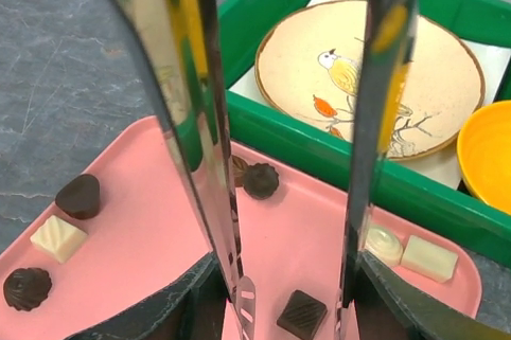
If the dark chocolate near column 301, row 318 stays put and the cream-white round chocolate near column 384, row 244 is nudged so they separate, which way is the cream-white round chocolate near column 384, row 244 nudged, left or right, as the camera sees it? right
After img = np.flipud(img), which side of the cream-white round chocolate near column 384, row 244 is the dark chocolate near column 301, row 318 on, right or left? left
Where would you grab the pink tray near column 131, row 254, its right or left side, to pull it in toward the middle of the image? right
